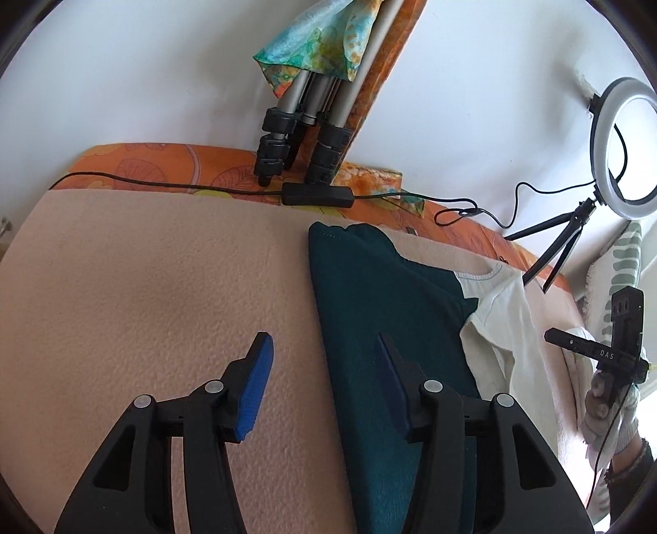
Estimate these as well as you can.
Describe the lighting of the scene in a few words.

Bright and fairly even

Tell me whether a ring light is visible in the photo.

Yes, there is a ring light on the right side.

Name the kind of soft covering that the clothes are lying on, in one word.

Blanket

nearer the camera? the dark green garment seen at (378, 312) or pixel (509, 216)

The dark green garment seen at (378, 312).

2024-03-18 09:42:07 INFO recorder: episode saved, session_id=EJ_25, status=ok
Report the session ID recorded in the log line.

The session ID is EJ_25.

